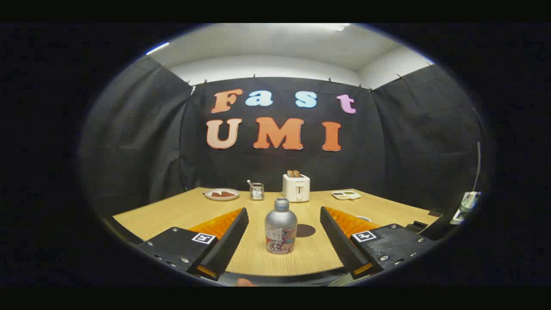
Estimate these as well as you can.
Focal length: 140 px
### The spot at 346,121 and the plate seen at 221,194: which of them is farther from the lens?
spot at 346,121

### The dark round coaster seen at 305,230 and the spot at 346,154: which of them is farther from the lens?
spot at 346,154

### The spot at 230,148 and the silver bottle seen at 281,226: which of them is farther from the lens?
spot at 230,148

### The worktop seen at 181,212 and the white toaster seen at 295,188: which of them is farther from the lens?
white toaster

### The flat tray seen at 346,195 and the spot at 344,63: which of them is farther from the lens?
spot at 344,63

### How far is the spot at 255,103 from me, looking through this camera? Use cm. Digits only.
92.0

